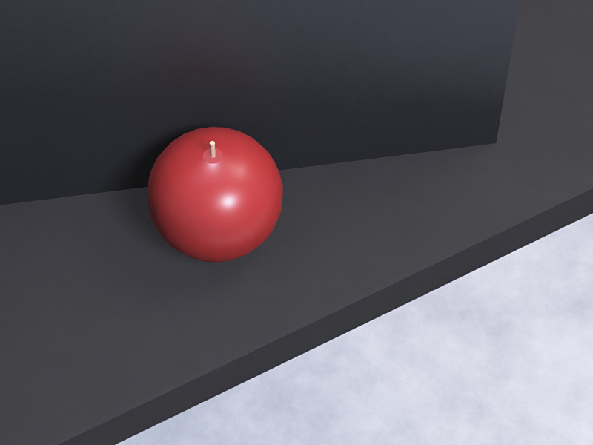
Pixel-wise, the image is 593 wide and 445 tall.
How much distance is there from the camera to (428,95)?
0.87 meters

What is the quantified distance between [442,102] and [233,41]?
12.8cm

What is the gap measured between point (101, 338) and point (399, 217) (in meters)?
0.17

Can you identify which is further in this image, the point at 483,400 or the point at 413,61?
the point at 483,400

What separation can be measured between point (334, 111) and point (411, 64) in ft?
0.16

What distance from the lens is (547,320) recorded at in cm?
168.5

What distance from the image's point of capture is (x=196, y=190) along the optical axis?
2.687 ft

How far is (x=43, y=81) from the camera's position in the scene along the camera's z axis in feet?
2.67

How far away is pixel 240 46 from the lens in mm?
816

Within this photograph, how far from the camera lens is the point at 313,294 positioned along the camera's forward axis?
855mm

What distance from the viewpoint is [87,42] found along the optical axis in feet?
2.61

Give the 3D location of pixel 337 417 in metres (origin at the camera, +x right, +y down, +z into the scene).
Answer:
(0.040, 0.189, 1.617)

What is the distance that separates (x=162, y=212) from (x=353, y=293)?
0.11 metres

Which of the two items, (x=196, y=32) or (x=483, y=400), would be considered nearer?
(x=196, y=32)

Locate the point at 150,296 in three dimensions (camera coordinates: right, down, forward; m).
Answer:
(-0.075, 0.038, 0.853)

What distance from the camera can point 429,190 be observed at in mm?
894

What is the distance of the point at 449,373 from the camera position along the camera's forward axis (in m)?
1.65

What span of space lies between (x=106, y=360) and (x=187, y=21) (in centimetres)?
17.4

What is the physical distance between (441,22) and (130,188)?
0.19 m

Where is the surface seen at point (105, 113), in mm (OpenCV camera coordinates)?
(-96, -55, 840)
